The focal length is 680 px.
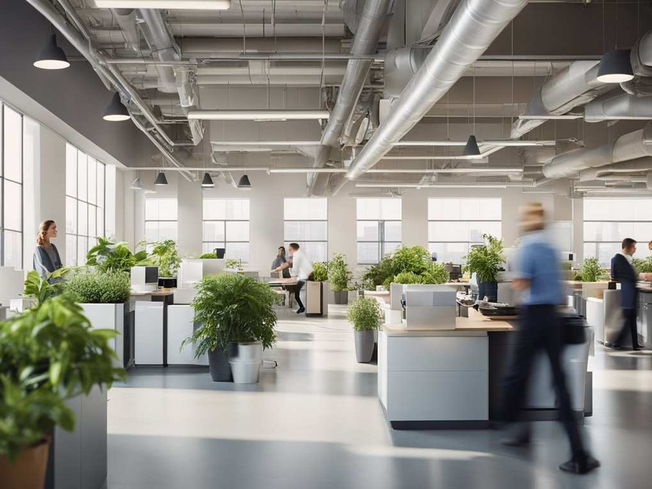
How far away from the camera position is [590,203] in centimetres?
2251

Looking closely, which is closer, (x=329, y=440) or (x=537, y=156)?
(x=329, y=440)

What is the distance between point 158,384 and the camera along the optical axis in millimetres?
7451

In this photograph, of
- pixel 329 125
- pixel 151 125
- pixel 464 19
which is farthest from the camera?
pixel 151 125

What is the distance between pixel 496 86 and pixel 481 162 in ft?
18.8

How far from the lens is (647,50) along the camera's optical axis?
6530 millimetres

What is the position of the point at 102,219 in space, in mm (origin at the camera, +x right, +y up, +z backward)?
(-5538, 606, -16819)

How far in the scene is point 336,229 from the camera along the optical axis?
21998 millimetres

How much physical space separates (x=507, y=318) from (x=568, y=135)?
9744 mm

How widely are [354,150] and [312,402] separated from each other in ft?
31.4

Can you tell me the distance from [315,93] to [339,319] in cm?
509

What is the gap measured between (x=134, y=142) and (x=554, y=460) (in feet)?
49.1

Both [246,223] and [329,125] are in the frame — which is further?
[246,223]

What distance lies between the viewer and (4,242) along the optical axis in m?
10.1

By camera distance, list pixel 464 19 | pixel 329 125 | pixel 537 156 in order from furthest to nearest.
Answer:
pixel 537 156
pixel 329 125
pixel 464 19

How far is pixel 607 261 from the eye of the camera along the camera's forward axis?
2240 centimetres

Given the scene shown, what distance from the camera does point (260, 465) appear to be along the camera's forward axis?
4571 mm

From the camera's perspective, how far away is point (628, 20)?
881 cm

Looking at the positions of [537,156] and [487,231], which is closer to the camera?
[537,156]

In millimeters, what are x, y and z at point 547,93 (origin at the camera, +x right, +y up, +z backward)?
(2848, 1946, -8692)

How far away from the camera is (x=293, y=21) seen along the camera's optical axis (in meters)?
9.49

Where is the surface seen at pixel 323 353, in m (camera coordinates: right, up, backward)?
(-0.04, -1.57, -9.82)

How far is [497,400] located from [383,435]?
1095 mm
